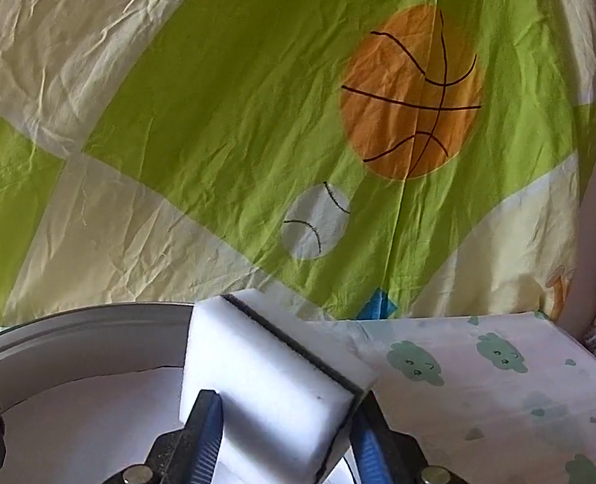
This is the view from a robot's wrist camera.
Tell me how far into the scene the white sponge block @ [271, 397] sits, measured from the camera. In cm, please. Answer in JSON.
Answer:
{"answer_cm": 10.1}
what's the real distance the spot at pixel [474, 432] to the white sponge block @ [271, 397]
In cm, please. Answer in JSON.
Answer:
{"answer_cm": 19.5}
Determine the additional camera distance of the spot at pixel [231, 175] over the spot at pixel [390, 392]. In cm, please. Answer in JSON.
Answer:
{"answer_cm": 6.3}
